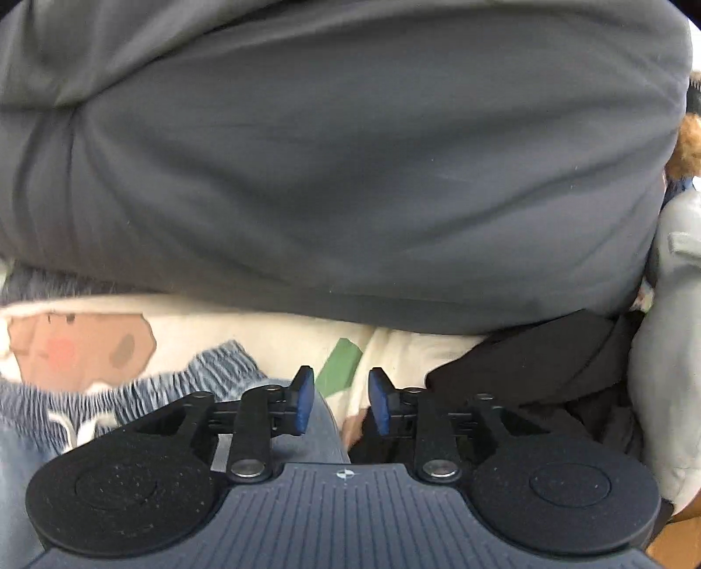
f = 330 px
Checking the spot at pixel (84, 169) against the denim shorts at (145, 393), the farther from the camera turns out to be the denim shorts at (145, 393).
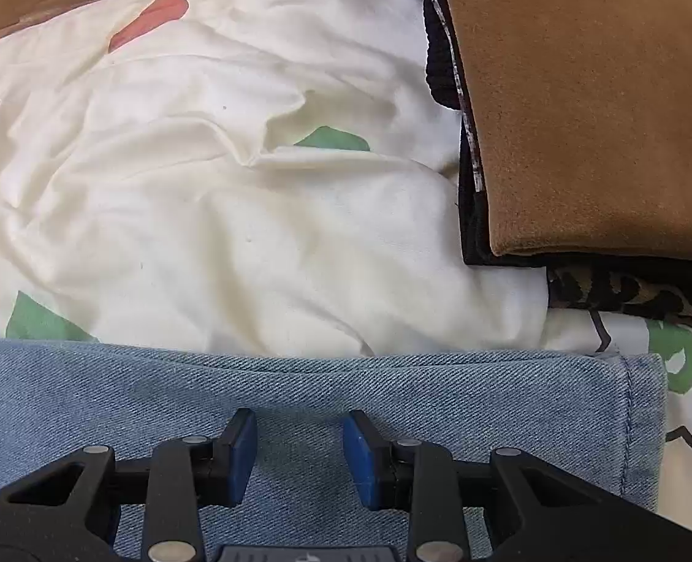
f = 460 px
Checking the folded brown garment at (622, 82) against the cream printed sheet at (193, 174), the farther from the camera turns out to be the cream printed sheet.
